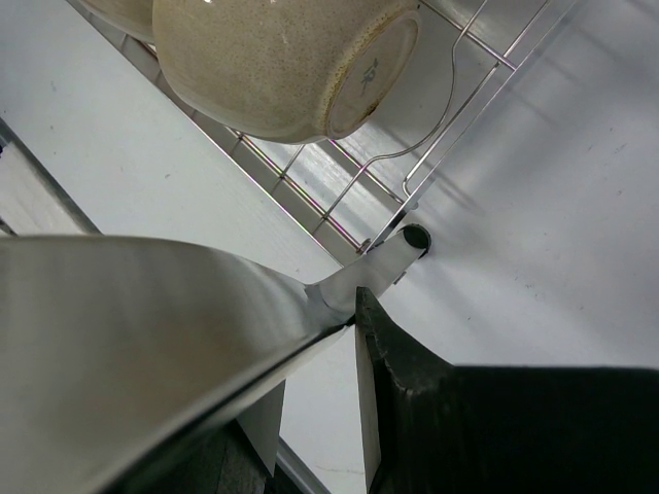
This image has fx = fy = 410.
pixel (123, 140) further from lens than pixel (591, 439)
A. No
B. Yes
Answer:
B
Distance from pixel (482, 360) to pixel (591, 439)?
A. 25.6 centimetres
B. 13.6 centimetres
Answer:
A
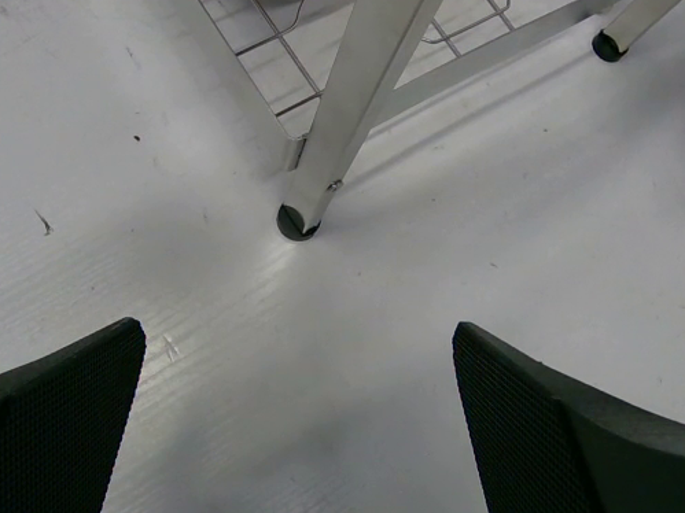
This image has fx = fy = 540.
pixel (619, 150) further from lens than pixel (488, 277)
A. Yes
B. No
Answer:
A
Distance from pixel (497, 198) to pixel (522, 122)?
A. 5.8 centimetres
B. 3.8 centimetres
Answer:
A
